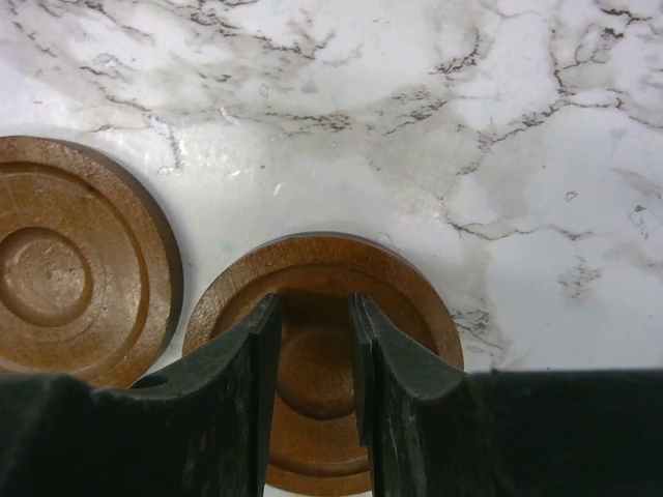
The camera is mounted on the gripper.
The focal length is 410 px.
(1) Work out how far the spot at <145, 111> is from the camera's viewpoint.
Solution: roughly 153 millimeters
(2) I want to know how far the spot at <349, 41> is from the camera.
Solution: roughly 146 millimeters
(3) Estimate depth: the spot at <548, 75>.
Solution: roughly 145 millimeters
(4) What is the direct line distance between the spot at <367, 179> and the spot at <241, 87>?
Solution: roughly 58 millimeters
